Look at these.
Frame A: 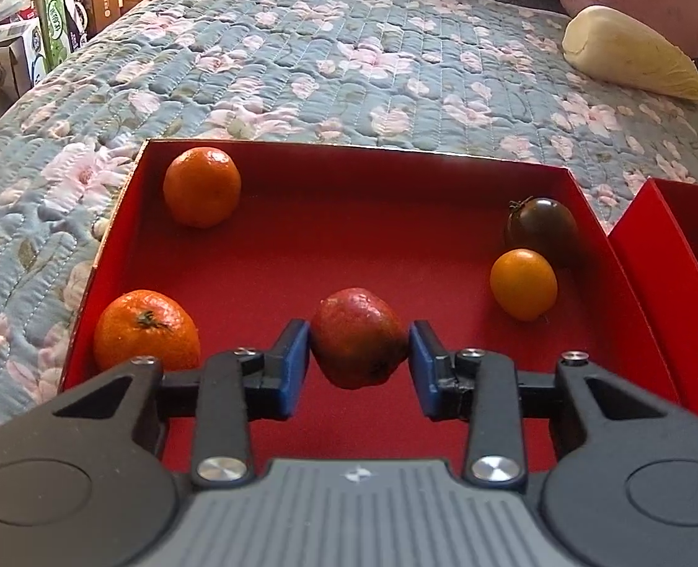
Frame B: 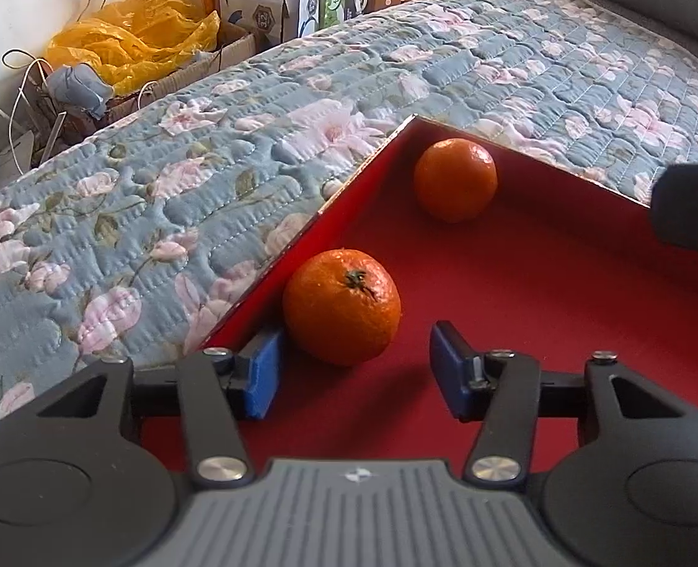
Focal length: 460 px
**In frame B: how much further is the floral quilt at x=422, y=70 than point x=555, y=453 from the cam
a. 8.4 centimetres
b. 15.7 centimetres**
b.

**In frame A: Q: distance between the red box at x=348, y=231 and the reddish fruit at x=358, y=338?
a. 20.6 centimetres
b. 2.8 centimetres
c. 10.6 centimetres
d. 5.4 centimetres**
c.

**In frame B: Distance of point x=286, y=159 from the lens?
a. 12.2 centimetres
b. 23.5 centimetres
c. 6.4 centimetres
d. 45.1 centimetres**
b.

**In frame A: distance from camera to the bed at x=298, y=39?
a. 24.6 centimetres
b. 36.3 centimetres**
b.

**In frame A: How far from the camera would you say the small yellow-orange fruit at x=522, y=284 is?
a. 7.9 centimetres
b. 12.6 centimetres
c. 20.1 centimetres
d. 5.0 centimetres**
c.

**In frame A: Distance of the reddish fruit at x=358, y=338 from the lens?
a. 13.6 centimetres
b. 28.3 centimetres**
a.

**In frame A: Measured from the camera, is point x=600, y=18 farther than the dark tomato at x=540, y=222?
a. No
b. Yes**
b.

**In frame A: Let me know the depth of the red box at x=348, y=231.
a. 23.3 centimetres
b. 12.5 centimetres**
a.

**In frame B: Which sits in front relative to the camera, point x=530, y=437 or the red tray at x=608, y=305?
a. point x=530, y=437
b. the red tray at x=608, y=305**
a.

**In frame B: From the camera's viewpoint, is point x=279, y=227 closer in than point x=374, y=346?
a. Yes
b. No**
b.

